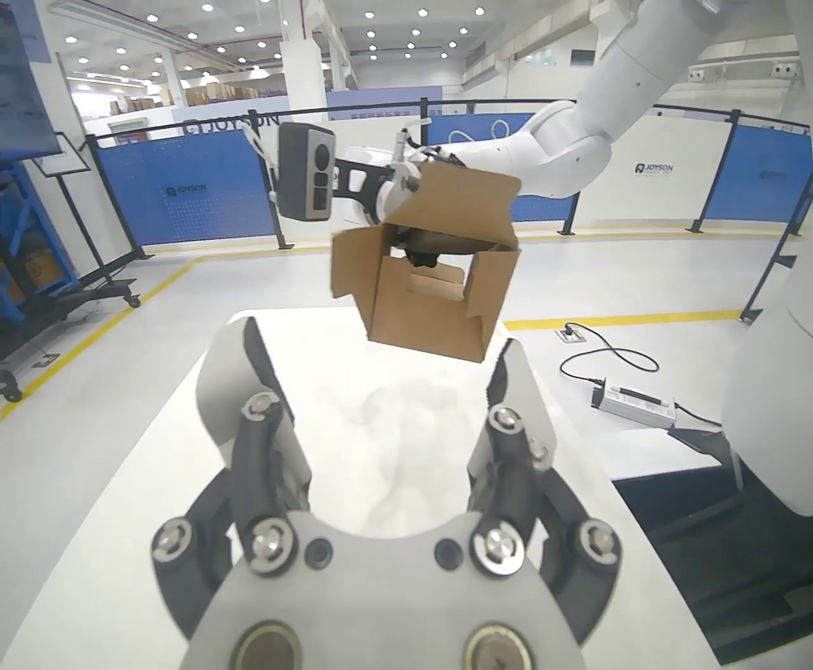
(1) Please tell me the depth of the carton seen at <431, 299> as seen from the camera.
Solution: Roughly 19.4 cm
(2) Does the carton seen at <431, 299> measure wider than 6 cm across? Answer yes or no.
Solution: Yes
